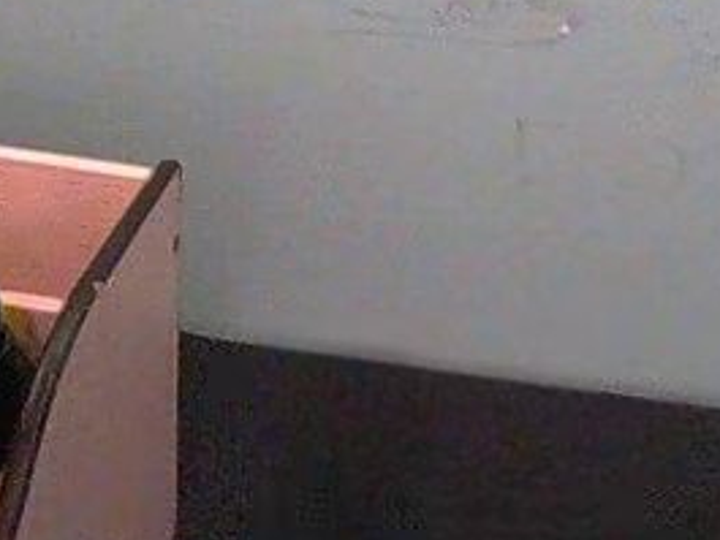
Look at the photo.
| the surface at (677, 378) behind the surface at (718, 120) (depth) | 6 centimeters |
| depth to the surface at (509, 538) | 38 centimeters |
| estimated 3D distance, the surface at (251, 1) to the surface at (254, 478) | 18 centimeters |
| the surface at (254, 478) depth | 39 centimeters |
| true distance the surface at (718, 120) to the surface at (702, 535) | 16 centimeters |
